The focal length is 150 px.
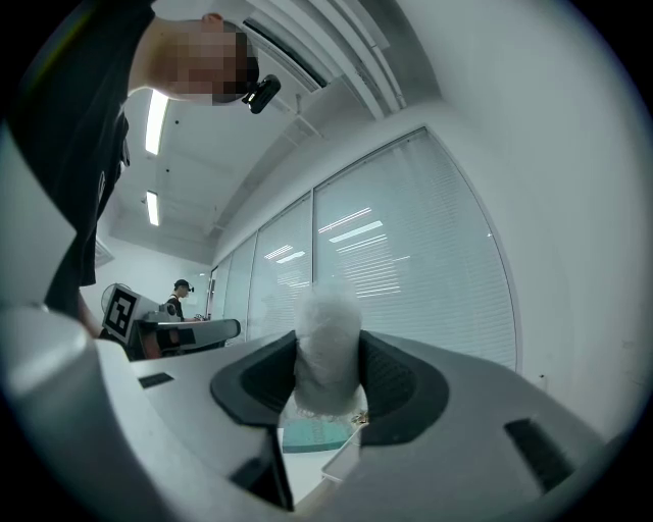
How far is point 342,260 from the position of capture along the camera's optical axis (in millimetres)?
1000

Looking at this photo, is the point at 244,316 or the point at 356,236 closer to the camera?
the point at 356,236

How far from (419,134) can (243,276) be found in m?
2.54

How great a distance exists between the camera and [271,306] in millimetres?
1387

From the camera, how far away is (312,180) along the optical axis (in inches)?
57.82

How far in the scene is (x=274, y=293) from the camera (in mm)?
1400

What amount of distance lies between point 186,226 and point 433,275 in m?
5.88

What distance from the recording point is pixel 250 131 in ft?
5.35

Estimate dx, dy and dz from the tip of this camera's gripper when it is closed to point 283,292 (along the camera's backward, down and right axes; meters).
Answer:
(-1.215, 0.259, -0.383)

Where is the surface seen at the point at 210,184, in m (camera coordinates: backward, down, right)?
(-2.411, -1.429, -2.265)

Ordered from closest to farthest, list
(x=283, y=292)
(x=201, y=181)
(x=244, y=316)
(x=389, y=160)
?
(x=389, y=160) < (x=283, y=292) < (x=244, y=316) < (x=201, y=181)

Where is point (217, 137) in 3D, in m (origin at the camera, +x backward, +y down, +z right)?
(-1.609, -1.750, -1.586)

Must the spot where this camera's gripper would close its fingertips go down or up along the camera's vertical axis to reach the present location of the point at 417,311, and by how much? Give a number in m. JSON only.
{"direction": "down", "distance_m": 0.200}

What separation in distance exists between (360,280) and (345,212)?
0.52 m

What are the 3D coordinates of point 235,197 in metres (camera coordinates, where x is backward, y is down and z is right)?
(-3.050, -1.357, -2.073)

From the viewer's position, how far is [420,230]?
2.344 feet

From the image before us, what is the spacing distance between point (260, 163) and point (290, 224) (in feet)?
5.68

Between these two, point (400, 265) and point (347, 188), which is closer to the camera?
point (400, 265)

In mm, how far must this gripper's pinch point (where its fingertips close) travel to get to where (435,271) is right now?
728

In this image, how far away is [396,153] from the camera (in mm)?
921

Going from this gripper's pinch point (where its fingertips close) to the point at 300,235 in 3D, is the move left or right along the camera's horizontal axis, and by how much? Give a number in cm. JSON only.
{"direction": "left", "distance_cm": 23.4}

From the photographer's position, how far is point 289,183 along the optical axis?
71.63 inches

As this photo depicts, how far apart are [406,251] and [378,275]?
0.658 feet

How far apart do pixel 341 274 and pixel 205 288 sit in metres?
4.95

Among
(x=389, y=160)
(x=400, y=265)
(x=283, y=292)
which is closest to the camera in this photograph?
(x=400, y=265)

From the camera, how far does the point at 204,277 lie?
4.03m

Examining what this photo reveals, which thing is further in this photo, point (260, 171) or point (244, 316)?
point (260, 171)
